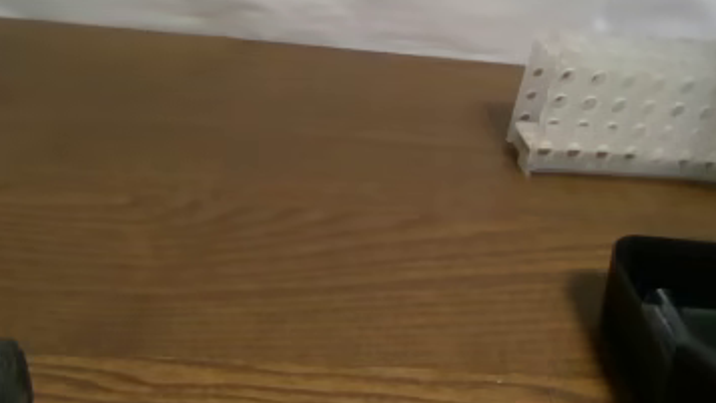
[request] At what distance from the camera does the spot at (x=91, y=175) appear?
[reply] 41.1 cm
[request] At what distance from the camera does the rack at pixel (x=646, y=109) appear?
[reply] 45.7 cm
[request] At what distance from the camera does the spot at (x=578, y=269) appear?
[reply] 39.7 cm
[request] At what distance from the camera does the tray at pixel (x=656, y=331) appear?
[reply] 30.0 cm
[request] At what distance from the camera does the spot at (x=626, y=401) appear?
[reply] 32.1 cm
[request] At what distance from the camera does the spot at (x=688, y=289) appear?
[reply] 36.9 cm
